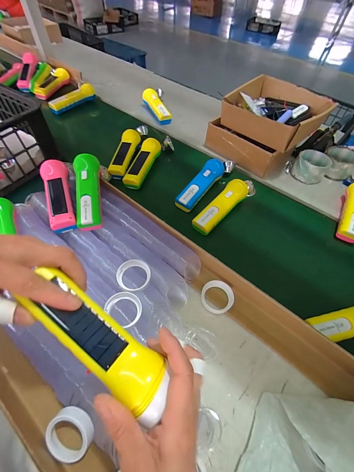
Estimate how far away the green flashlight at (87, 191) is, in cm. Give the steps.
Endpoints: (86, 153), (88, 230)
Actual span: about 15.0 cm
Apparent span = sqrt((88 - 86)^2 + (230 - 153)^2) = 77 px
Focal length: about 220 px
Distance from the camera = focal length * actual span / apparent span = 220 * 15.0 / 77 = 42.9 cm
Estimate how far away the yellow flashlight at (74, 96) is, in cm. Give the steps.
Endpoints: (49, 107), (93, 89)
Actual span: about 16.2 cm
Apparent span = sqrt((93 - 49)^2 + (107 - 89)^2) = 48 px
Distance from the camera = focal length * actual span / apparent span = 220 * 16.2 / 48 = 74.2 cm
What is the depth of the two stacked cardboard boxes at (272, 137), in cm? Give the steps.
Endpoints: (293, 84), (244, 169)
Actual span: about 27.2 cm
Apparent span = sqrt((293 - 244)^2 + (169 - 84)^2) = 98 px
Distance from the camera = focal length * actual span / apparent span = 220 * 27.2 / 98 = 61.1 cm
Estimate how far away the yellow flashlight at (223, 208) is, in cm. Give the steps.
Endpoints: (194, 229), (250, 181)
Actual span: about 16.8 cm
Apparent span = sqrt((250 - 194)^2 + (229 - 181)^2) = 74 px
Distance from the camera = focal length * actual span / apparent span = 220 * 16.8 / 74 = 49.9 cm
